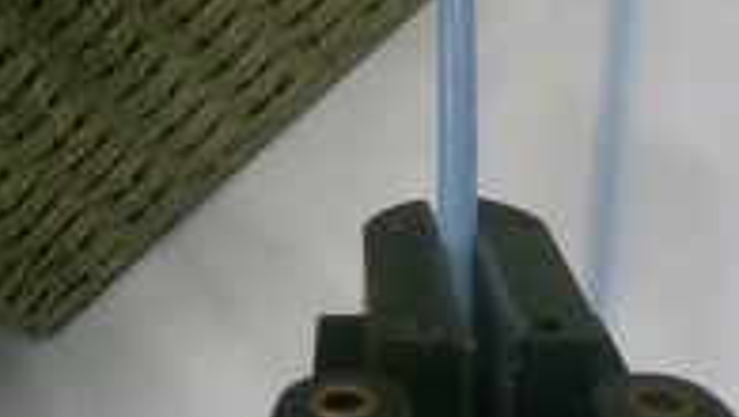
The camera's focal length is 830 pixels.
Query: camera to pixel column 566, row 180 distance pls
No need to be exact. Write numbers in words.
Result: Twenty-three centimetres.
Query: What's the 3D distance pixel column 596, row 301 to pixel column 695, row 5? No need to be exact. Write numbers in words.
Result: Ten centimetres.
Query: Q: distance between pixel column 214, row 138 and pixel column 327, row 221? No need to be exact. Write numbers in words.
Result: Five centimetres.
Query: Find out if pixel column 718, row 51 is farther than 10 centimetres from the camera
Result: Yep.
